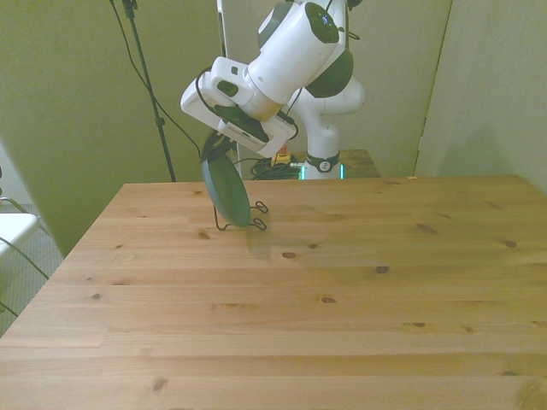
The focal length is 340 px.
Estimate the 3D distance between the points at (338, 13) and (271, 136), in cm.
28.8
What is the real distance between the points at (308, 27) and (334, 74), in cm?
13.4
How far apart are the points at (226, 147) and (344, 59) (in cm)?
26.4
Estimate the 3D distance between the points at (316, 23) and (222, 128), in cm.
23.6
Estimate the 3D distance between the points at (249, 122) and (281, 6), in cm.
18.9
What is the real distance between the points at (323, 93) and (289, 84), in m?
0.112
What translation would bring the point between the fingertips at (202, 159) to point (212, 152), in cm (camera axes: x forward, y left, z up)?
-2.6, -2.4, 1.0
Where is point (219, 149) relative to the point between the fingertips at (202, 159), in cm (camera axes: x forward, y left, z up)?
-3.4, -3.9, 1.5
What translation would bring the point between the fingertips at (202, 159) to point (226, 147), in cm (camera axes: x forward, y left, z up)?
-3.7, -5.2, 1.8
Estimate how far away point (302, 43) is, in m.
0.472
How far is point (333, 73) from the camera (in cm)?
58.1
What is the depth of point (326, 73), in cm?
58.0
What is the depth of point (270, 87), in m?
0.520
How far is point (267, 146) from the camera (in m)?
0.641
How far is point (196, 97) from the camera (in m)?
0.554
